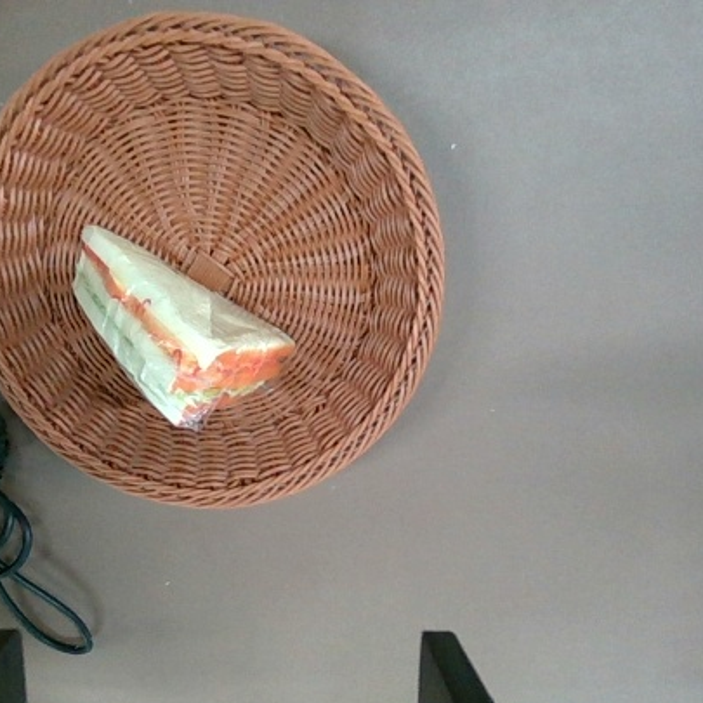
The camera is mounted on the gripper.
Which side of the image, right or left, is nearer to the sandwich?
=> left
Of right or left, which half of the picture contains the sandwich?
=> left
